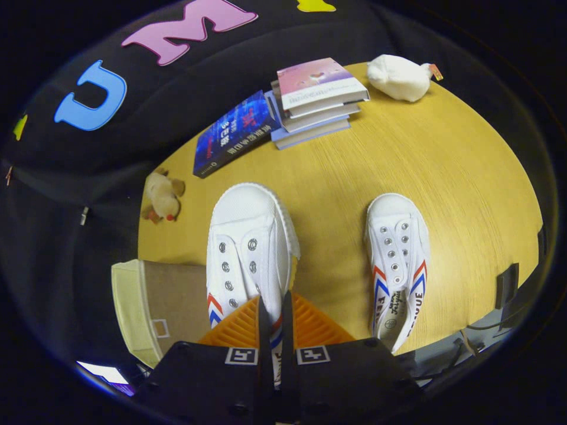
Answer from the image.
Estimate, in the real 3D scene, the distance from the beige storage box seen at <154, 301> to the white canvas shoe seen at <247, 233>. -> approx. 24.2 cm
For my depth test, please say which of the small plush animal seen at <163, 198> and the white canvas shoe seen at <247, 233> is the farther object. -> the small plush animal
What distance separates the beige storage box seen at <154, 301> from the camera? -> approx. 22.6 cm
